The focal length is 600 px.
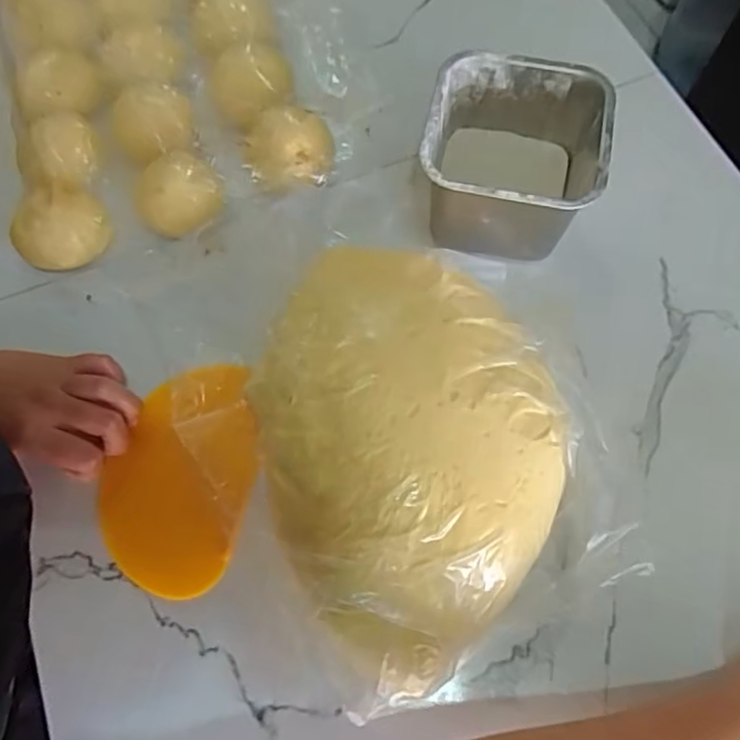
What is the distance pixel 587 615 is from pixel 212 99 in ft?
1.51

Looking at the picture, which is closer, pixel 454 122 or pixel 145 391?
pixel 145 391

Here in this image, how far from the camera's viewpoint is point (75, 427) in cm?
37.9

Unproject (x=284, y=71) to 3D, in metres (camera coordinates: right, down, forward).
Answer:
(-0.069, -0.241, 0.486)

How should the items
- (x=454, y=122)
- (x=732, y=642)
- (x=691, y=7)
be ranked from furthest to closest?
(x=691, y=7) → (x=454, y=122) → (x=732, y=642)

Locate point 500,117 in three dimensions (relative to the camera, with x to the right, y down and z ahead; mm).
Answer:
(98, -190, 452)

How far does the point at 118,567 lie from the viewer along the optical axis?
0.38m

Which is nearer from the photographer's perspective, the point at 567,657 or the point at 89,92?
the point at 567,657

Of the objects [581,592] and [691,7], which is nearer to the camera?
[581,592]

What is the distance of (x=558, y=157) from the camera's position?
454 mm

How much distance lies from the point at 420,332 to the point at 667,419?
0.622ft

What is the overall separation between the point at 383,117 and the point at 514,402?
10.26 inches

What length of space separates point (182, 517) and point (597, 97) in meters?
0.40

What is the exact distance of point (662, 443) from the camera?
1.337ft

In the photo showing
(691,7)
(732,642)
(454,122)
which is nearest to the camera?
(732,642)

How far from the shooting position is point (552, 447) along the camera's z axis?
358 millimetres

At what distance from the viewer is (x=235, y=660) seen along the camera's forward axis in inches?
14.06

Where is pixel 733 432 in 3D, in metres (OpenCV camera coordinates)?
(0.251, 0.043, 0.414)

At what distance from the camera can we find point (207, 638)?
0.36 meters

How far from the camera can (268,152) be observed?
0.47m

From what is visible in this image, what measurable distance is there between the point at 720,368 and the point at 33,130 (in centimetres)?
53.7

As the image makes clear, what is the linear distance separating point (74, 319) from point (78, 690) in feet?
0.81

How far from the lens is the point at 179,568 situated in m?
0.38
